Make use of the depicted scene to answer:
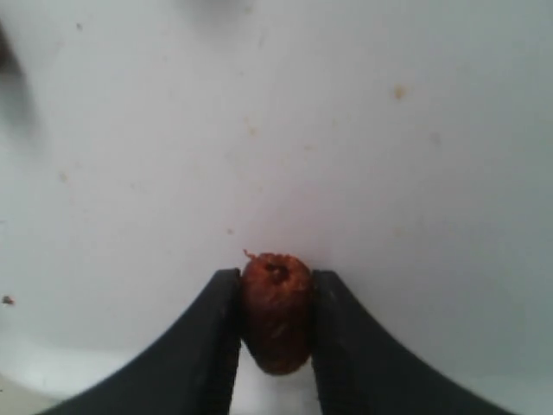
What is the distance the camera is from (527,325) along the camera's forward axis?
11.1 cm

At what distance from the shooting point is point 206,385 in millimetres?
68

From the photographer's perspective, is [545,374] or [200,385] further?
[545,374]

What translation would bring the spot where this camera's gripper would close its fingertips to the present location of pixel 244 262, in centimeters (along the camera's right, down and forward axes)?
(-1.1, -0.9, 1.2)

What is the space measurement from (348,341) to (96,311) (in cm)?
11.6

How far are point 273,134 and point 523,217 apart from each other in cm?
6.3

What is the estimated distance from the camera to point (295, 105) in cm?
10.7

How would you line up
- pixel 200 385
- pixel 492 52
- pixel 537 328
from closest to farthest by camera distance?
pixel 200 385
pixel 492 52
pixel 537 328

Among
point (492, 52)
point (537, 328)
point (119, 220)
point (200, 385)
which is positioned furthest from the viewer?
point (119, 220)

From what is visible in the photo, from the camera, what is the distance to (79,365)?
17.5cm

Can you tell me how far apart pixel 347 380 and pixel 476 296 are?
5.6 cm

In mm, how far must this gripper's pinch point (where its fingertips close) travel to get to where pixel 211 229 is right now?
30

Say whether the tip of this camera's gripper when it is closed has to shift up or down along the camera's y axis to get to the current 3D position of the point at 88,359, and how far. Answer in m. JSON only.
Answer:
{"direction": "down", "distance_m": 0.037}

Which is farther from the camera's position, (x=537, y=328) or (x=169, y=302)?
(x=169, y=302)

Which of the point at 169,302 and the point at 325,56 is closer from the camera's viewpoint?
the point at 325,56

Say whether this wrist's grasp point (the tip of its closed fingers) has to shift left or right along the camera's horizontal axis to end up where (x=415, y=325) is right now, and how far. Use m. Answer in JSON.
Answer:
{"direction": "right", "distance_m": 0.038}

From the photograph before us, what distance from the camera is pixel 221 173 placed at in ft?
0.398

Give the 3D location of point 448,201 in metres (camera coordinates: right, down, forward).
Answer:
(0.043, 0.003, 0.105)

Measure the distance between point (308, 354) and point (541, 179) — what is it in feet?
0.227

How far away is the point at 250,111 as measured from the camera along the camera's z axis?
11.1cm

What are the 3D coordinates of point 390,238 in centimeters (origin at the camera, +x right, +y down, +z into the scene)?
(3.1, 1.3, 11.3)

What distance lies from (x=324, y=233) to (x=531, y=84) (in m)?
0.060

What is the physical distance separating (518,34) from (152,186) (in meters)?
0.102

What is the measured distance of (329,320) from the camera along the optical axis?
92 mm

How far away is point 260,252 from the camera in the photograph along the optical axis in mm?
128

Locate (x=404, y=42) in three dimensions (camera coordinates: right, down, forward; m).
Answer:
(0.029, -0.032, 0.094)

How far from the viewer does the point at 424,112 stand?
0.324ft
